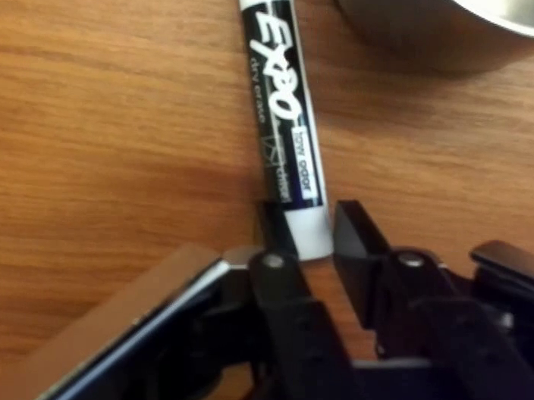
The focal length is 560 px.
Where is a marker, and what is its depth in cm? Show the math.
Position in the image: (275, 60)
Endpoints: (251, 82), (304, 74)
Span in the image = √((304 − 251)² + (82 − 74)²) = 54 px
Actual span ≈ 1.7 cm
Depth = focal length × actual span ÷ span in the image = 560 × 1.7 ÷ 54 = 17.6 cm
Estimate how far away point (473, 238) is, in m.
0.19
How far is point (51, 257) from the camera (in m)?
0.20
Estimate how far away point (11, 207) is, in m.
0.20
